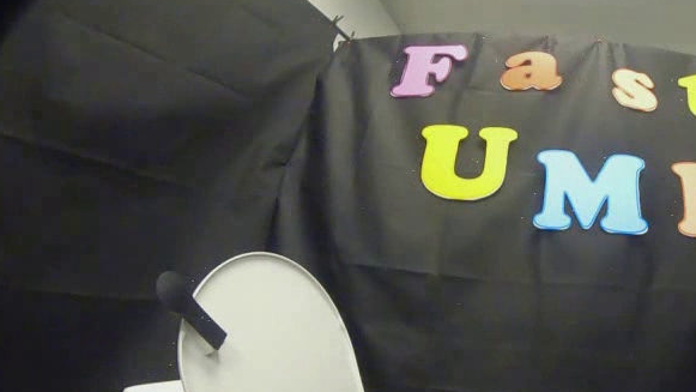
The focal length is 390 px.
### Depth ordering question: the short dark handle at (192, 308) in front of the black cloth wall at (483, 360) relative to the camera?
Yes.

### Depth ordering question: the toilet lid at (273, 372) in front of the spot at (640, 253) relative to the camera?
Yes.

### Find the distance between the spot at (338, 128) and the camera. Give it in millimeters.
Its depth is about 1494 mm.

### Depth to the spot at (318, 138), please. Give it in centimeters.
The spot at (318, 138) sits about 152.0 cm away.

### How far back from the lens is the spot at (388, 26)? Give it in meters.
Looks like 2.524 m.

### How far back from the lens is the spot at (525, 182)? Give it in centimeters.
The depth is 117.2 cm.

